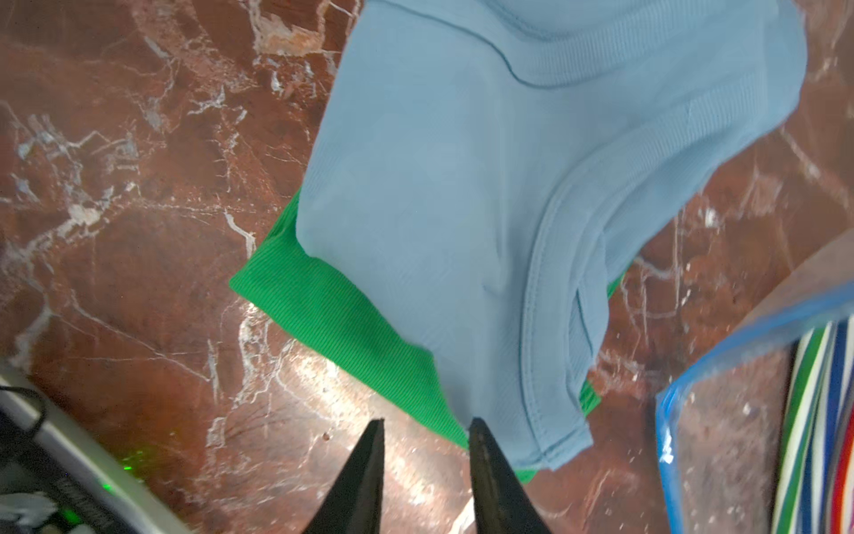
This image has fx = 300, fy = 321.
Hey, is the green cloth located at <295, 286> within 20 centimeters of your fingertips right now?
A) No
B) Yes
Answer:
B
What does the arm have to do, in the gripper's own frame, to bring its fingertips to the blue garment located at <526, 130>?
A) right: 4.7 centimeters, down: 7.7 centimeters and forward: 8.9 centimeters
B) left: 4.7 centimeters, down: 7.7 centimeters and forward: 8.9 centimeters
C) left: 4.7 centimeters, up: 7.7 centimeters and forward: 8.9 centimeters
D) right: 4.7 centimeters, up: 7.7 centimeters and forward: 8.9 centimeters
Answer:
D
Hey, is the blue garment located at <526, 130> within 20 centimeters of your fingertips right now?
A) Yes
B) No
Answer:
A
